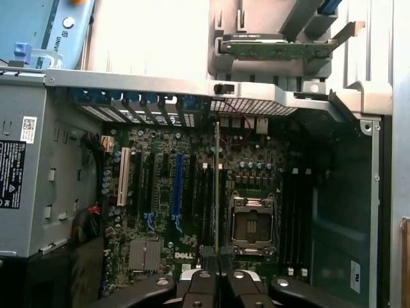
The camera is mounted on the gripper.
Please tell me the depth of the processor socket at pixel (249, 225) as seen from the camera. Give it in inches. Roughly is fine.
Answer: 15
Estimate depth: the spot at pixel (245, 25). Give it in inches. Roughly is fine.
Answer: 16
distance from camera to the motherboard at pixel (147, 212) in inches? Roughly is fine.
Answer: 15
